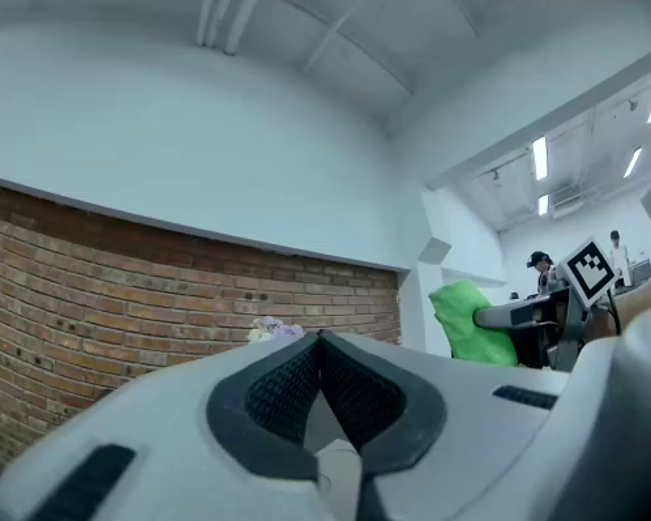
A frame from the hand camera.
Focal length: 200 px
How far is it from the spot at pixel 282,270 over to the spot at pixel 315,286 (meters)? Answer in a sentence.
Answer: The straight-line distance between the spot at pixel 282,270 and the spot at pixel 315,286 is 0.205 m.
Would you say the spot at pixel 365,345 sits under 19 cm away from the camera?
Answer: Yes
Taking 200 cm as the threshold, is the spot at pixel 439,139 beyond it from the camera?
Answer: No
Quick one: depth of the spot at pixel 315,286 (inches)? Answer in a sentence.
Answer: Along the camera's viewing axis, the spot at pixel 315,286 is 42.3 in out.
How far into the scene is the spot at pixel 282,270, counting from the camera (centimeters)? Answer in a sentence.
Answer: The camera is separated from the spot at pixel 282,270 by 98.1 cm.
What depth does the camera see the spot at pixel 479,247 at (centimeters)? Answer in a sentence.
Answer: The spot at pixel 479,247 appears at a camera distance of 274.4 cm.
